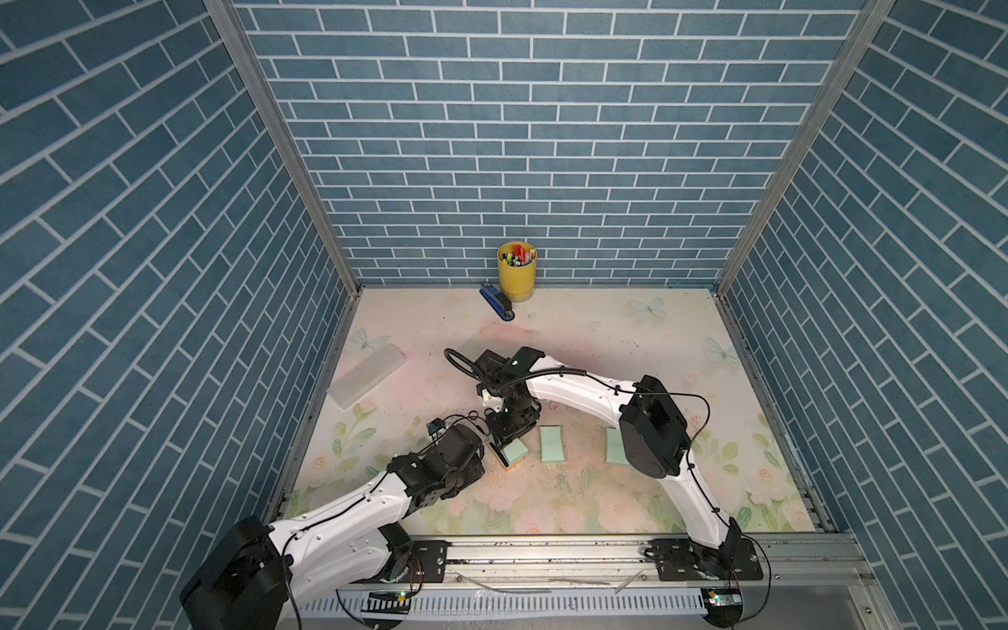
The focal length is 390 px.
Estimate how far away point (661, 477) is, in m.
0.56
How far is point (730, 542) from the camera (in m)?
0.65
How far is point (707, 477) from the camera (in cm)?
86.3
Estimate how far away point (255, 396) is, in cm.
81.4
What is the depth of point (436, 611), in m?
0.71
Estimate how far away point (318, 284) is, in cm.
107.3
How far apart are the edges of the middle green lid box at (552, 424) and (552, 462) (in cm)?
8.6
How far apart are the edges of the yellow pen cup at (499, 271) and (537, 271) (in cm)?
10.9
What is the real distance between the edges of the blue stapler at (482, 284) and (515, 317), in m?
0.15
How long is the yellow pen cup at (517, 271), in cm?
18.4
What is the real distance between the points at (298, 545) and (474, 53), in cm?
87.3
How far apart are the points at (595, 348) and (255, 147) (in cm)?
92.9
